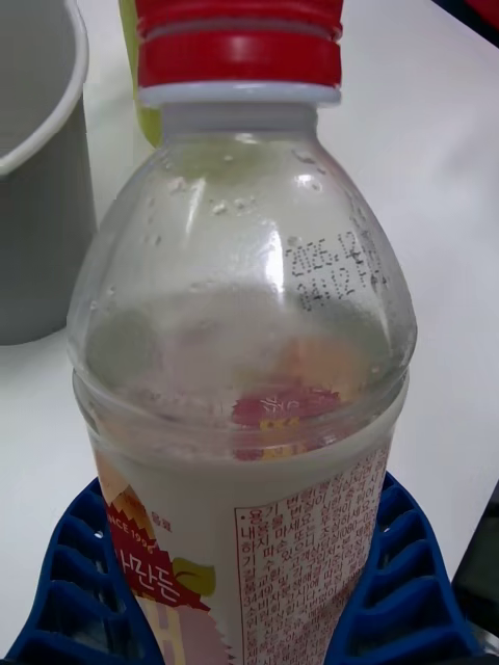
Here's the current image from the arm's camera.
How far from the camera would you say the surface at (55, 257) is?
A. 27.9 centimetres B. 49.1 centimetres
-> A
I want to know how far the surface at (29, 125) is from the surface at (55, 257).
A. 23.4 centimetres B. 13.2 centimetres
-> B
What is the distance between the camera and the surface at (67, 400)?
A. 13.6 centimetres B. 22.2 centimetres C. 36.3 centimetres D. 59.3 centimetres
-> C
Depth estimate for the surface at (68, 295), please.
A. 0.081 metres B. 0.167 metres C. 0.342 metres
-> C
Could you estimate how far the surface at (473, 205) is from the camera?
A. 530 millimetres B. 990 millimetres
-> A
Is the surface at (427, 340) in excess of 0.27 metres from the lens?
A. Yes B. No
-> A
